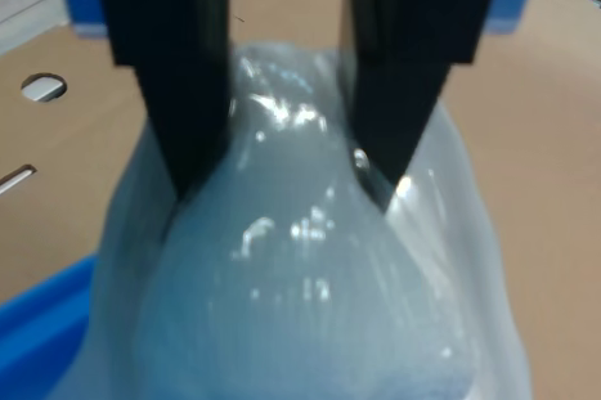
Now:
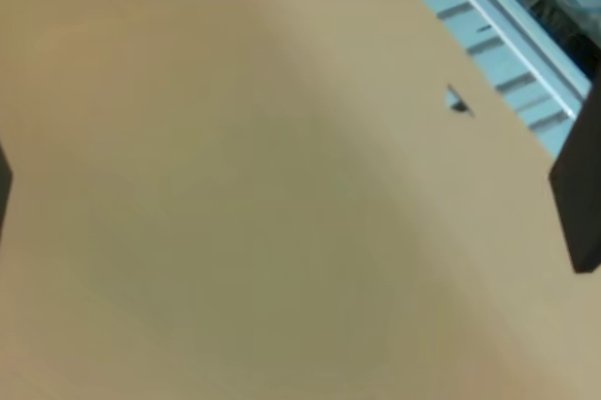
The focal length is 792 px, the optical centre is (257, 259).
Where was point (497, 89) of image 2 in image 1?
out of view
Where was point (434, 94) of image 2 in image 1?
out of view
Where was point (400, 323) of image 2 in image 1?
out of view
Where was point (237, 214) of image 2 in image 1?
[494, 158]
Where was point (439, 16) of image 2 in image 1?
out of view
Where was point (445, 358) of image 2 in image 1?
out of view
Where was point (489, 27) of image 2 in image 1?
out of view
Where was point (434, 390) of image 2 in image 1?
out of view
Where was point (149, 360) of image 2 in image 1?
[530, 336]
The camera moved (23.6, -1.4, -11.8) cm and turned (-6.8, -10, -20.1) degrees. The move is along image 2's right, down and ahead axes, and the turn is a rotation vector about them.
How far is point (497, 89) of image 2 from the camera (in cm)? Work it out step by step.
In image 1: out of view, so can't triangulate
Depth by eye ≈ 60.9 cm
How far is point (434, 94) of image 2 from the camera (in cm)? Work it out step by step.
In image 1: out of view, so can't triangulate
Depth by eye ≈ 59.7 cm
